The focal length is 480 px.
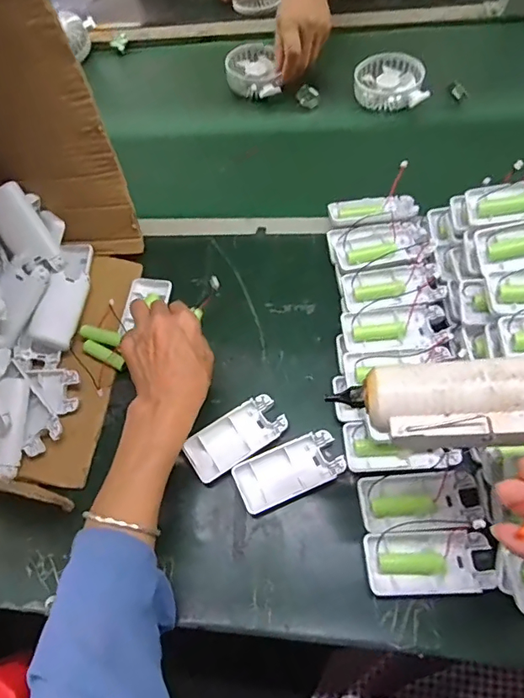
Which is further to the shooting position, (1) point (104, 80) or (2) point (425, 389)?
(1) point (104, 80)

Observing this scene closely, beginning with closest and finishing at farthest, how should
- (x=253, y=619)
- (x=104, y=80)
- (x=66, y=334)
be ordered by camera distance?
(x=253, y=619), (x=66, y=334), (x=104, y=80)

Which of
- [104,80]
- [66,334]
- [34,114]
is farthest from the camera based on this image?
[104,80]

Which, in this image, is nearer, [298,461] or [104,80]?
[298,461]

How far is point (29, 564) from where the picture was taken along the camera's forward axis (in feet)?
1.314

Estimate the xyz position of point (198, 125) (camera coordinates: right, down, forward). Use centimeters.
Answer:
(-9.4, -32.3, 70.3)

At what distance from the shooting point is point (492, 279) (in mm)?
432

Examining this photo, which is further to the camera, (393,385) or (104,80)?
(104,80)

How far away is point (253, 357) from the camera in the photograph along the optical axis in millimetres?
497

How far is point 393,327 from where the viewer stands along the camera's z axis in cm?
47.0

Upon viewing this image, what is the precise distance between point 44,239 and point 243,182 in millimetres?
330

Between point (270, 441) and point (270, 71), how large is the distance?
55.9 cm

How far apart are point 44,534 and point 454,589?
0.350 meters

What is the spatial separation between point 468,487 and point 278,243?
321 millimetres

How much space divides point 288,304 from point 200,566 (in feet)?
0.903

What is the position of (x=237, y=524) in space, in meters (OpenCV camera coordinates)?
(-0.022, 0.154, 0.415)

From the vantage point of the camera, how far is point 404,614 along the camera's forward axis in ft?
1.242

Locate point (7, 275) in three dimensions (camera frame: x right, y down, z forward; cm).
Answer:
(-25.3, -7.2, 45.9)

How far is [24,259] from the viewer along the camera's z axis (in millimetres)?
470

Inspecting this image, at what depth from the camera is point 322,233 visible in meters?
0.559

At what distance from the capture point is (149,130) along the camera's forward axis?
2.334 feet

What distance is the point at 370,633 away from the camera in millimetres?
370

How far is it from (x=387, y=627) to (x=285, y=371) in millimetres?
235
